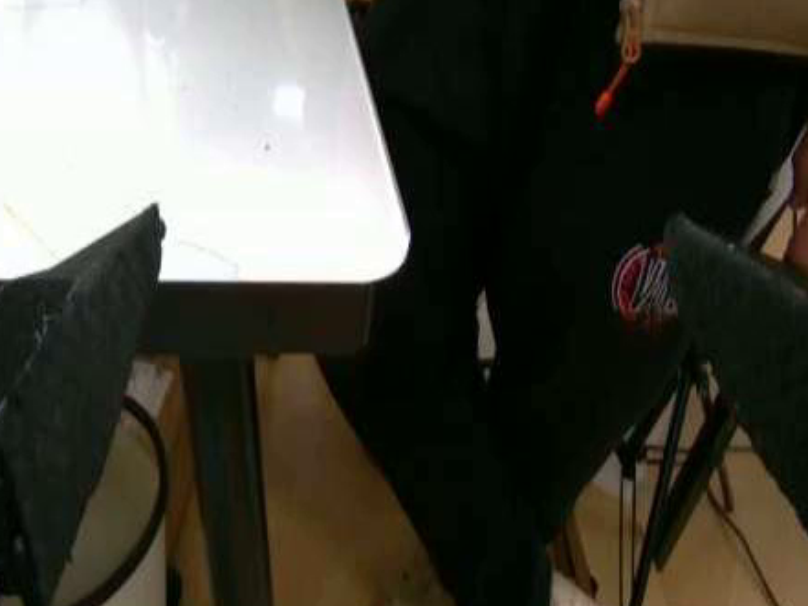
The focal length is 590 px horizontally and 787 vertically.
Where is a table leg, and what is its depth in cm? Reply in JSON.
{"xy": [218, 387], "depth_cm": 32.6}
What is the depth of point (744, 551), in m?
1.077
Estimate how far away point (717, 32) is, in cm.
35.4
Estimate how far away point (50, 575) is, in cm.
7.6
